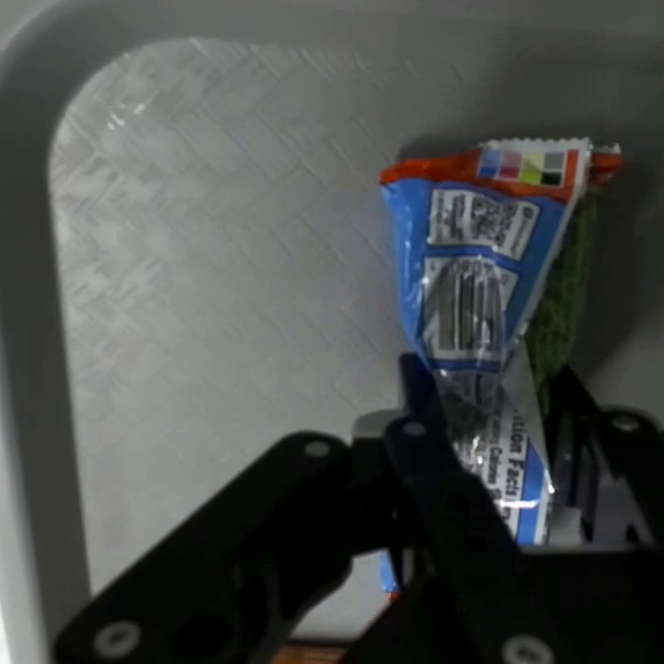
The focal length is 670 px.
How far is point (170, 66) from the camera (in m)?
0.15
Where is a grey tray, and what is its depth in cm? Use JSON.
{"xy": [158, 215], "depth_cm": 16.2}
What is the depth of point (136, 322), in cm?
17.3
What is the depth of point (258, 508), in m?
0.10
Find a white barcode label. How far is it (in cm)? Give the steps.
Pixel: (474, 219)
Edge pixels: (429, 214), (532, 231)
Apparent size = √((532 − 429)² + (231 − 214)²) = 104 px
Real size ≈ 2.2 cm
Distance = focal length × real size ÷ apparent size = 670 × 2.2 ÷ 104 = 14.2 cm
